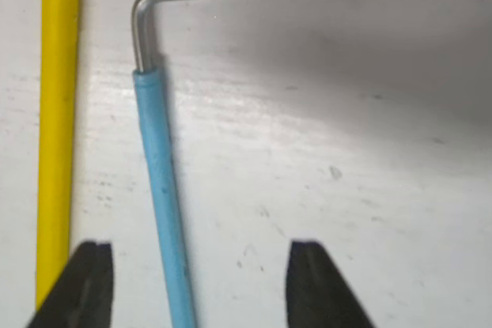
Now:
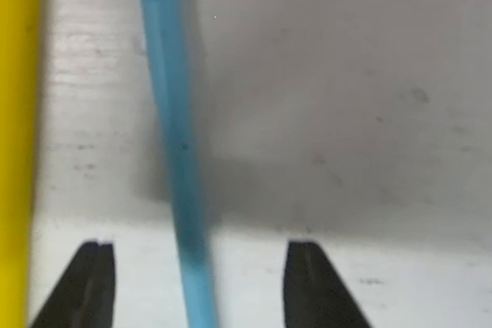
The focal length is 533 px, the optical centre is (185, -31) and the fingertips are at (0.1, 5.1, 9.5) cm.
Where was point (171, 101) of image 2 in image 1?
[157, 156]
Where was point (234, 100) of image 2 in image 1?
[201, 161]
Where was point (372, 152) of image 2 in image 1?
[304, 212]
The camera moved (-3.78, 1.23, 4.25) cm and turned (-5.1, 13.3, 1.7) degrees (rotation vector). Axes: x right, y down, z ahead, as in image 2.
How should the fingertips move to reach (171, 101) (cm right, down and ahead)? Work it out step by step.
In image 1: (157, 156)
Lens distortion: small
Without the rotation = (157, 156) rotated by (5.1, -13.3, -1.7) degrees = (37, 113)
Shift in x = 37 − 171 = -134 px
Pixels from centre = 37 − 185 = -148 px
Depth = (focal length × move right − pixels from centre × move ahead) / shift = (533 × (-3.78) − (-148) × 4.25) / (-134) = (-2014.74 − (-629)) / (-134) = -1385.74 / (-134) = 10.3 cm
Right of the camera ≈ -0.3 cm
Down from the camera ≈ 2.4 cm
From the fingertips = (right, down, depth) − fingertips = (-0.3, 2.4, 10.3) − (0.1, 5.1, 9.5) = (-0.4, -2.7, 0.8) cm
Between the fingers? no
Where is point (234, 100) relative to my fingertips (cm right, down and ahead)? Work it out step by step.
In image 1: (201, 161)
Lens distortion: small
Without the rotation = (201, 161) rotated by (5.1, -13.3, -1.7) degrees = (82, 113)
Shift in x = 82 − 234 = -152 px
Pixels from centre = 82 − 185 = -103 px
Depth = (focal length × move right − pixels from centre × move ahead) / shift = (533 × (-3.78) − (-103) × 4.25) / (-152) = (-2014.74 − (-437.75)) / (-152) = -1576.99 / (-152) = 10.4 cm
Right of the camera = (x − centre x) × depth / focal length = (234 − 185) × 10.4 / 533 = 1.0 cm
Down from the camera = (y − centre y) × depth / focal length = (100 − (-31)) × 10.4 / 533 = 2.6 cm
From the fingertips = (right, down, depth) − fingertips = (1.0, 2.6, 10.4) − (0.1, 5.1, 9.5) = (0.9, -2.5, 0.9) cm
Between the fingers? no
